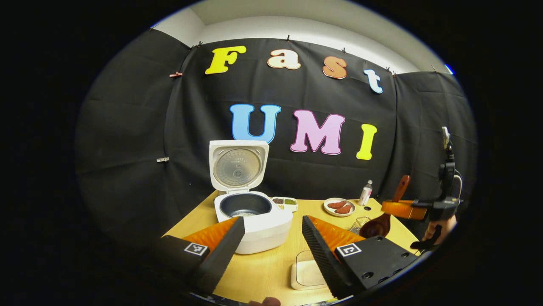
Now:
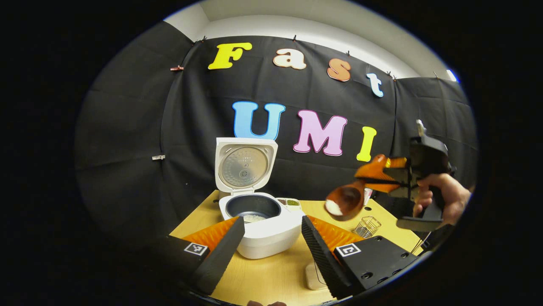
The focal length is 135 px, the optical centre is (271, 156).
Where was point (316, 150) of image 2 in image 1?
[314, 149]
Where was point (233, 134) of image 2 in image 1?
[231, 136]
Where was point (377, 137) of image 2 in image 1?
[377, 134]
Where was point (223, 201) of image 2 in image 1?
[218, 200]
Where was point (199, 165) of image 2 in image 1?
[200, 166]
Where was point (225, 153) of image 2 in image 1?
[218, 154]
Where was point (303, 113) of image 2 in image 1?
[299, 113]
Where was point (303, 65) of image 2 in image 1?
[298, 65]
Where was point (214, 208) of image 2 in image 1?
[212, 207]
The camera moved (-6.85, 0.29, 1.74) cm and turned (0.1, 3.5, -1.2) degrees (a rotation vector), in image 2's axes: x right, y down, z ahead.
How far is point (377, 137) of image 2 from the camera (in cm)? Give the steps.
In image 1: (377, 134)
Lens distortion: too large to triangulate
Depth by eye ≈ 83.4 cm
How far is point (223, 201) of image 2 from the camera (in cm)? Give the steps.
In image 1: (218, 200)
Lens distortion: too large to triangulate
Depth by eye ≈ 49.2 cm
